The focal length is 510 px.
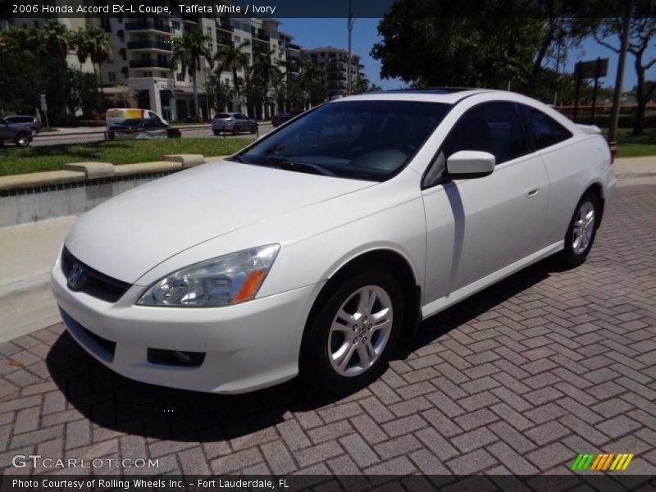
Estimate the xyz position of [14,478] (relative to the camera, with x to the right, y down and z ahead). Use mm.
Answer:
(-1405, 1041, 2266)

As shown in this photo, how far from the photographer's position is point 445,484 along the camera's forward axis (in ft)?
7.29

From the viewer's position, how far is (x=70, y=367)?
3.19 m

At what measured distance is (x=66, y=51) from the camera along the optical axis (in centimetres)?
5625

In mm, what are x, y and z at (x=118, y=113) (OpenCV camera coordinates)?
(-9886, -6249, 23875)

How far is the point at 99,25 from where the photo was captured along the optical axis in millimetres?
73375

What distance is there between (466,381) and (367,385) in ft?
1.95

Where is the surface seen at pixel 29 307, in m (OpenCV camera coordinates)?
(-2.34, 0.48, 3.96)

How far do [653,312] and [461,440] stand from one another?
246 cm

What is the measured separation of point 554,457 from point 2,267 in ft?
15.0

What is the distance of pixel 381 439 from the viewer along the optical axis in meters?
2.50

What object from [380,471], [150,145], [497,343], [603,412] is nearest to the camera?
[380,471]

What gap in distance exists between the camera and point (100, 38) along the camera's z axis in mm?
58000

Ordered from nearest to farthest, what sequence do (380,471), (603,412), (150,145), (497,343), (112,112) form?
1. (380,471)
2. (603,412)
3. (497,343)
4. (150,145)
5. (112,112)

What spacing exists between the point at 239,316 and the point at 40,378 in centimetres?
164

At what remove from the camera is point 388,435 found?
2.53 metres

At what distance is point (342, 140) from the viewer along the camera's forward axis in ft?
11.7

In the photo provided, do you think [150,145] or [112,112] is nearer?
[150,145]

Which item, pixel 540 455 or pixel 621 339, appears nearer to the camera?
pixel 540 455

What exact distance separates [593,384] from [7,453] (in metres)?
3.15

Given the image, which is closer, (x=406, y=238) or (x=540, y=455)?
(x=540, y=455)

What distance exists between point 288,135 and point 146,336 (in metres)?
2.16

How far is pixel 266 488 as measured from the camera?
2.20 m
